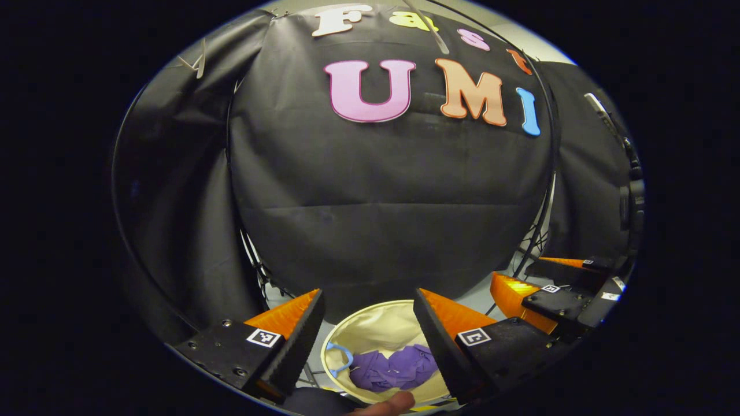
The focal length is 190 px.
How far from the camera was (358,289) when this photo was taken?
0.69 metres

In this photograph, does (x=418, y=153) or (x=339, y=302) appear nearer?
(x=418, y=153)

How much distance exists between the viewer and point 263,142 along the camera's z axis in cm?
45.1

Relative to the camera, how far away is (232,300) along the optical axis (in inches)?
15.61

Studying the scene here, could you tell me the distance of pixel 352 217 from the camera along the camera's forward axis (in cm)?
56.5

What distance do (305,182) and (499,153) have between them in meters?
0.66

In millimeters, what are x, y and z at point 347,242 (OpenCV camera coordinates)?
(-69, 117, 592)

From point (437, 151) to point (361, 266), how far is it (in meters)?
0.53

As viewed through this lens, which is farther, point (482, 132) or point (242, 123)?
point (482, 132)

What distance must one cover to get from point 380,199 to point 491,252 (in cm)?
51.6

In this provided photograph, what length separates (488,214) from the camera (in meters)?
0.57

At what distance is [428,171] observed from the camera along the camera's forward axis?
1.819 ft

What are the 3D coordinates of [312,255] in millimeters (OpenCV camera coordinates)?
(-191, 170, 588)

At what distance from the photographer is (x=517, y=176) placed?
0.50m

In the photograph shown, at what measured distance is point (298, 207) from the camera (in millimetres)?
516

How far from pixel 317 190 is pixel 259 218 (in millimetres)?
215

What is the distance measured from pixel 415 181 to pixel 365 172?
161mm

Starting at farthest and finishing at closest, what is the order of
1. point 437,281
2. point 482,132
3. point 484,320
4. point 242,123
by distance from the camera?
point 437,281 → point 482,132 → point 242,123 → point 484,320

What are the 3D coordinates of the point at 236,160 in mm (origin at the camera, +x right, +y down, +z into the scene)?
(-415, -177, 448)

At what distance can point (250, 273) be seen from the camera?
0.53 meters

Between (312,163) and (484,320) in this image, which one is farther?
(312,163)

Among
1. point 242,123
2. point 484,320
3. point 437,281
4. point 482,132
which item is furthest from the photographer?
point 437,281

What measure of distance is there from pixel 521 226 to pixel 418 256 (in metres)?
0.45
